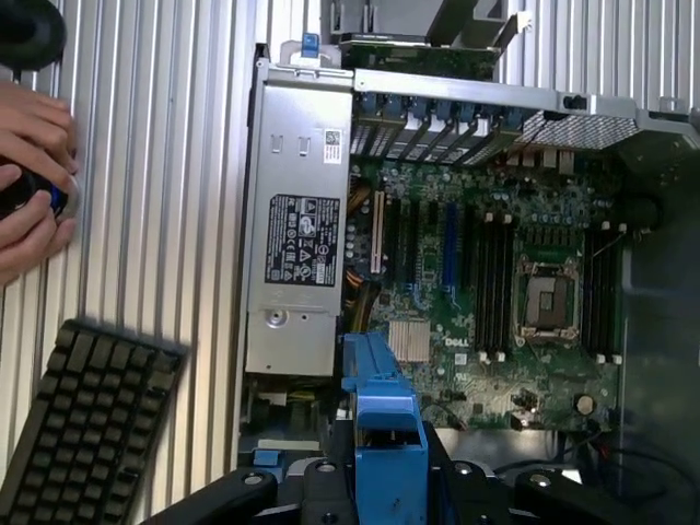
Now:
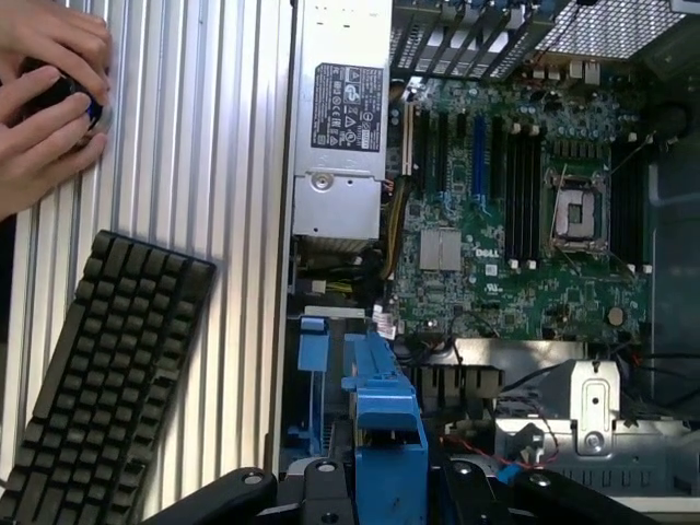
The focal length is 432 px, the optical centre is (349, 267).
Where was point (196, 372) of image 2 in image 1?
[163, 461]
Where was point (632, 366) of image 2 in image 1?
[601, 456]
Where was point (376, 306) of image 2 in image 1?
[339, 411]
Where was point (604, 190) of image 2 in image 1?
[577, 277]
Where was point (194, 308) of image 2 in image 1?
[159, 403]
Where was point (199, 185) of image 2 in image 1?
[167, 271]
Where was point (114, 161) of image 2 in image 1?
[81, 245]
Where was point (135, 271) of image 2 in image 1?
[99, 366]
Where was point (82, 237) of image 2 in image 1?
[48, 325]
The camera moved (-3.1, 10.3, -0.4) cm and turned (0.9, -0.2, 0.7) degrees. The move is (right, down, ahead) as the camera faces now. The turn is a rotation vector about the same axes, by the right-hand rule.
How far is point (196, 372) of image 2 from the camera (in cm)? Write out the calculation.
Same point in image 1: (163, 461)
Lens distortion: small
Corrected for the turn = (163, 461) rotated by (-0.9, 0.2, -0.7) degrees = (166, 471)
Parallax in y = 471 - 372 = 99 px
Pixels from centre = 471 - 267 = 204 px
Depth = (focal length × move down - pixels from centre × move ahead) / parallax = (432 × 10.3 - 204 × (-0.4)) / 99 = (4449.6 - (-81.6)) / 99 = 4531.2 / 99 = 45.8 cm
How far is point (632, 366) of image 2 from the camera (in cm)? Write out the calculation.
Same point in image 1: (601, 456)
Lens distortion: small
Corrected for the turn = (601, 456) rotated by (-0.9, 0.2, -0.7) degrees = (607, 461)
Parallax in y = 461 - 366 = 95 px
Pixels from centre = 461 - 267 = 194 px
Depth = (focal length × move down - pixels from centre × move ahead) / parallax = (432 × 10.3 - 194 × (-0.4)) / 95 = (4449.6 - (-77.6)) / 95 = 4527.2 / 95 = 47.7 cm
